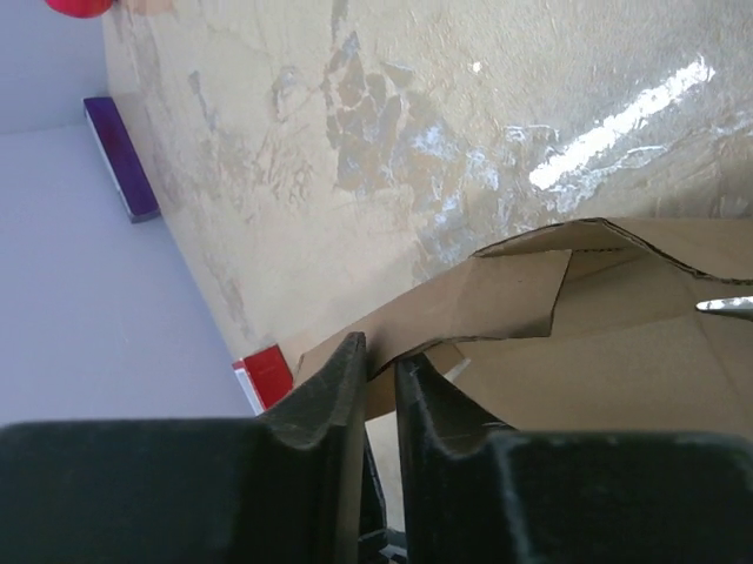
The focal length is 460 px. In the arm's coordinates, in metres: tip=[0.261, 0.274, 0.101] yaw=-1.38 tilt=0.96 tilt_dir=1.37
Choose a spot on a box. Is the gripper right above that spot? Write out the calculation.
Box: at (571, 326)
Going straight down, the gripper lands at: (548, 265)
Offset right in the picture: about 0.020 m
Offset up in the picture: about -0.015 m
Picture right, in the arm's axes = (cos(yaw), sin(yaw)) = (cos(-1.38), sin(-1.38)) = (0.190, -0.982)
Picture up, in the arm's axes = (-sin(yaw), cos(yaw)) = (0.982, 0.190)
Move = offset right * picture right + offset up * picture up = 0.020 * (0.190, -0.982) + (-0.015) * (0.982, 0.190) = (-0.011, -0.022) m
New position = tip + move = (0.261, 0.274) + (-0.011, -0.022) = (0.250, 0.252) m
Distance to move = sqrt((-0.011)^2 + (-0.022)^2) = 0.025 m
Lined up (within 0.02 m)? 0.025 >= 0.02, so no
